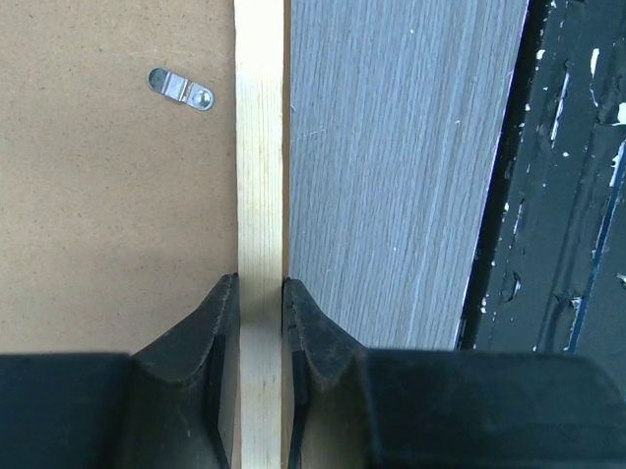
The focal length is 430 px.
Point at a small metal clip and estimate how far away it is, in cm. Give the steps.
Location: (180, 88)
Opposite edges: (148, 75), (213, 104)
Apparent size = √((213 − 148)² + (104 − 75)²) = 71 px
Physical size ≈ 3.3 cm
Depth = focal length × physical size ÷ apparent size = 430 × 3.3 ÷ 71 = 20.0 cm
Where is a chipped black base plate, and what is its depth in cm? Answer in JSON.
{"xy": [557, 194], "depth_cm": 23.6}
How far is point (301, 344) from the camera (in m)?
0.087
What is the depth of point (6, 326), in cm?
23.1
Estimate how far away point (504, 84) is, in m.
0.224
